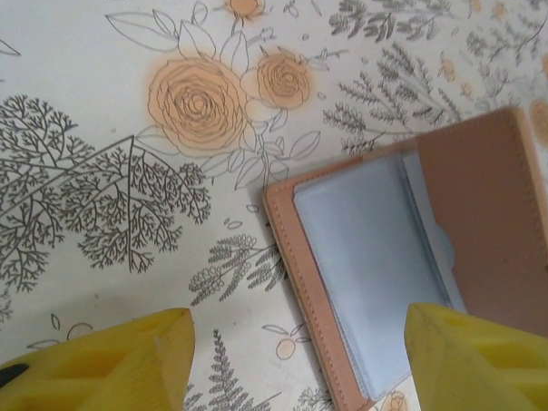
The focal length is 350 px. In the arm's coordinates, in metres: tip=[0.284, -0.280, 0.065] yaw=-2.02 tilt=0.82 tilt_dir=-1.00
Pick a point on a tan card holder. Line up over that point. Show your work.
Tan card holder: pixel (483, 177)
Where the gripper would land: (237, 308)
Error right in the picture ≈ 0.079 m
Error up in the picture ≈ 0.048 m
Picture right, in the arm's axes = (cos(yaw), sin(yaw)) = (cos(-2.02), sin(-2.02)) = (-0.434, -0.901)
Picture up, in the arm's axes = (-sin(yaw), cos(yaw)) = (0.901, -0.434)
Move = error right × picture right + error up × picture up = 0.079 × (-0.434, -0.901) + 0.048 × (0.901, -0.434) = (0.009, -0.092) m
New position = tip + move = (0.284, -0.280) + (0.009, -0.092) = (0.293, -0.372) m
Distance to move = √(0.009² + (-0.092)²) = 0.092 m
Lined up already (within 0.02 m)? 0.092 ≥ 0.02, so no
